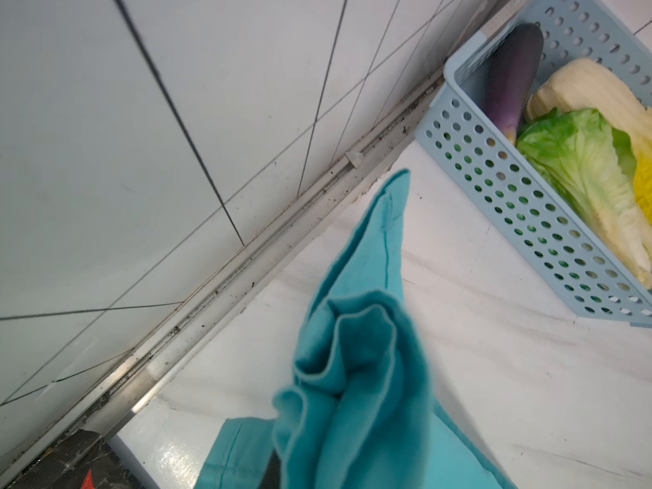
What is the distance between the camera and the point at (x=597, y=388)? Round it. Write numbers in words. Thirty-one centimetres
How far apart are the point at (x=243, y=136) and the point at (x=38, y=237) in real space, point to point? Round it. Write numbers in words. Eight centimetres
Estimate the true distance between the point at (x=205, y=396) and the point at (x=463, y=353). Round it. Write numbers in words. Twenty-five centimetres
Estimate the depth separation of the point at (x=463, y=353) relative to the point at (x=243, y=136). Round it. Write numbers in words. Fifteen centimetres
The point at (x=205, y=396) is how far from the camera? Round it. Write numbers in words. Twenty-three centimetres
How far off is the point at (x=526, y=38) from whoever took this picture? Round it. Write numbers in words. Thirty-one centimetres
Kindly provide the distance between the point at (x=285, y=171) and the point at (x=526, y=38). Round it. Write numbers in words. Thirty-one centimetres
